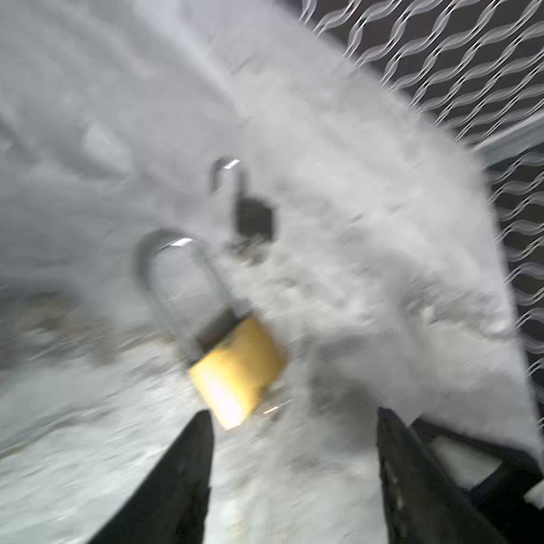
Q: From the tips of the fingers, how far forward along the approach axis is the padlock at pixel column 237, row 359?
A: Approx. 87 millimetres.
Q: Test item: indicate whether the padlock at pixel column 237, row 359 is located left or right of the gripper.
A: Left.
